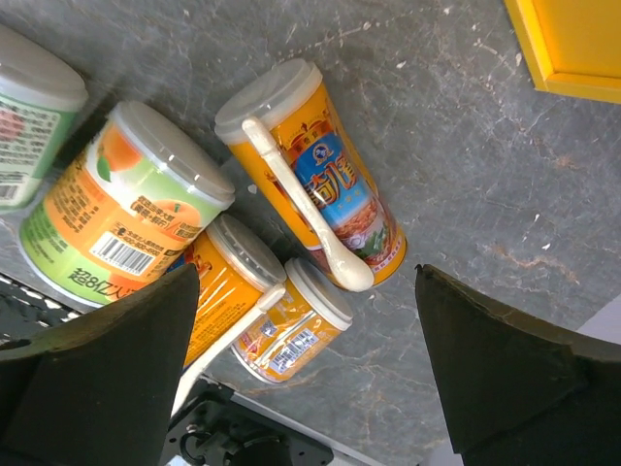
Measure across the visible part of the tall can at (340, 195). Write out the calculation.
Physical span ≈ 14.8 cm
Edge pixels: (253, 82), (396, 267)
Span in pixels = √((396 − 253)² + (267 − 82)²) = 234 px
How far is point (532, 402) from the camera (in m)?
0.072
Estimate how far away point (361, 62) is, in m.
0.252
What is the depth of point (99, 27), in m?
0.199
